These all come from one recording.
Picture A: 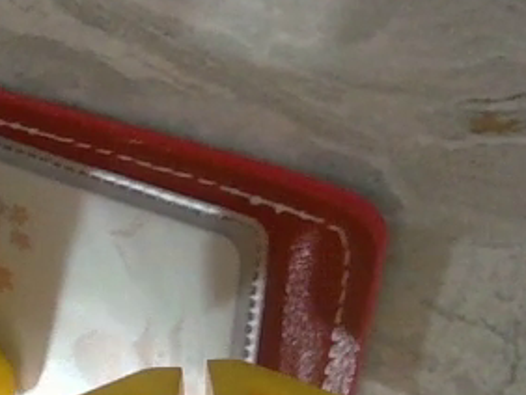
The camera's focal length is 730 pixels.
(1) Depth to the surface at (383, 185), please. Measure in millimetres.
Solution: 88
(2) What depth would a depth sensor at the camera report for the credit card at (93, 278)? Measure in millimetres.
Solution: 104
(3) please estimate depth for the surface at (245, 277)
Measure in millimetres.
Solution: 95
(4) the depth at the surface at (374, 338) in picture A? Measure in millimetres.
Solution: 99
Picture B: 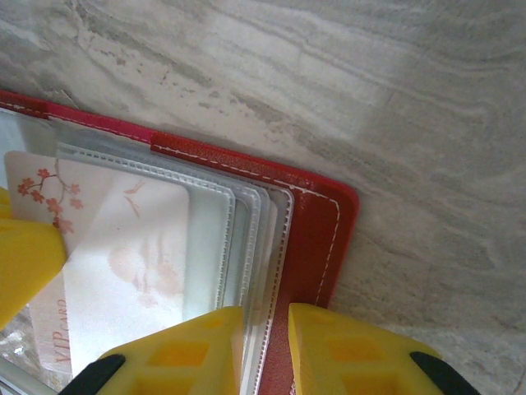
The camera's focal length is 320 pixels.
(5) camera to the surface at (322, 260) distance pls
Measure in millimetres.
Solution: 83
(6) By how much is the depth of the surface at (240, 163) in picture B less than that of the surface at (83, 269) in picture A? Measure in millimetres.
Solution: 22
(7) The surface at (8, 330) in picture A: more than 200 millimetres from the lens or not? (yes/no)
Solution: no
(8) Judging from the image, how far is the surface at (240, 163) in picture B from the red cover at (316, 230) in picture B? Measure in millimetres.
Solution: 25
